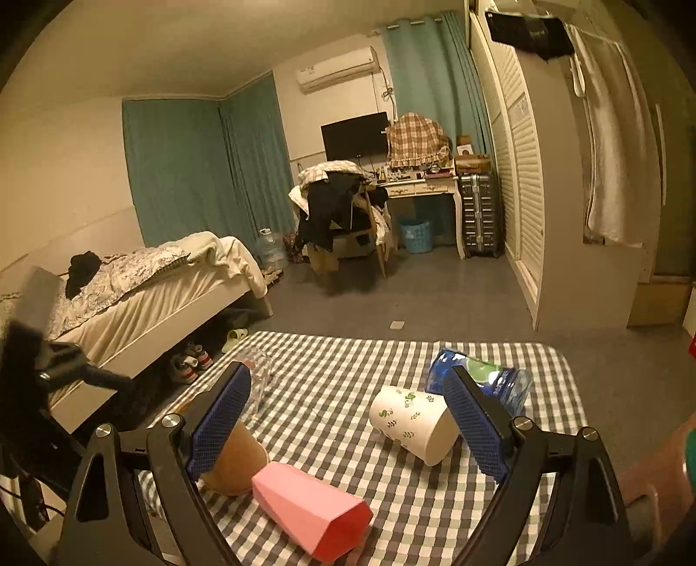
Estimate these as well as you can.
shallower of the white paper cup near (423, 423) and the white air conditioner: white paper cup
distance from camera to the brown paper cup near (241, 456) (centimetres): 21.5
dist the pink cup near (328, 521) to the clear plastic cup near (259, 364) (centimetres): 33.9
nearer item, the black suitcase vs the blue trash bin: black suitcase
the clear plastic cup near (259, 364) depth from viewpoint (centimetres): 44.0
